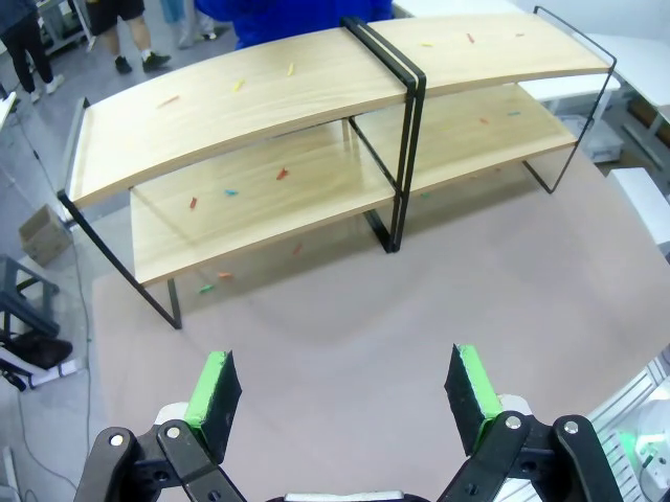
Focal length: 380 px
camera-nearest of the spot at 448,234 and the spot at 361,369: the spot at 361,369
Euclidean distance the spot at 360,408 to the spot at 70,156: 52.4 cm
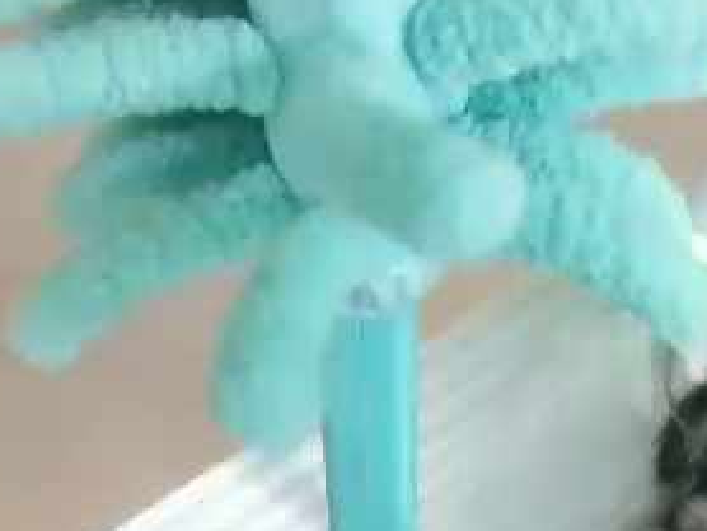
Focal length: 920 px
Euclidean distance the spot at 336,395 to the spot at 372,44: 3.6 cm
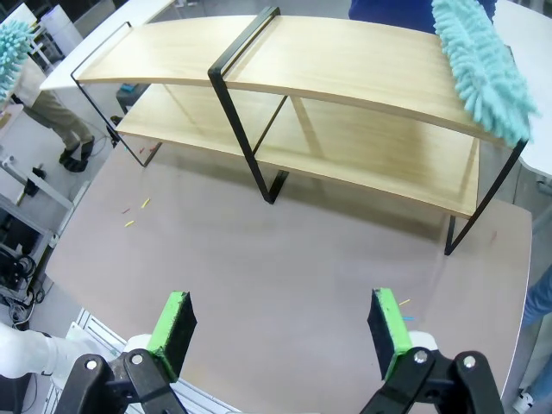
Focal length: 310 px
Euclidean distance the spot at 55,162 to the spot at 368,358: 306.1 cm
